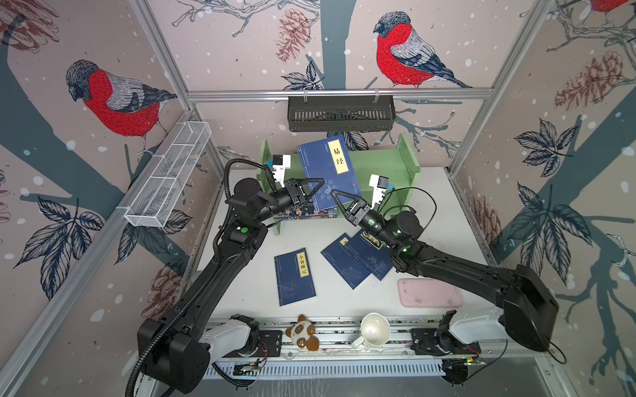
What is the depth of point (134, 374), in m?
0.347
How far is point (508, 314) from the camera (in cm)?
42.6
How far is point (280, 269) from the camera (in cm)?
89.5
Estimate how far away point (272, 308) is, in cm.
82.2
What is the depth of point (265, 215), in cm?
58.3
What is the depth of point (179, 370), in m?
0.378
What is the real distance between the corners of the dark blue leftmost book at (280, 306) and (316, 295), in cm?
12.6
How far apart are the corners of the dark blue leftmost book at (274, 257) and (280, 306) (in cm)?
17.8
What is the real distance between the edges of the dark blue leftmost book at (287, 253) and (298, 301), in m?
0.179
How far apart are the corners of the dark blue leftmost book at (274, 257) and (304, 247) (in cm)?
12.2
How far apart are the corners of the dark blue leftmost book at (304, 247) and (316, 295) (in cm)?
18.0
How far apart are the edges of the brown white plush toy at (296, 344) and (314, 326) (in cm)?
7.1
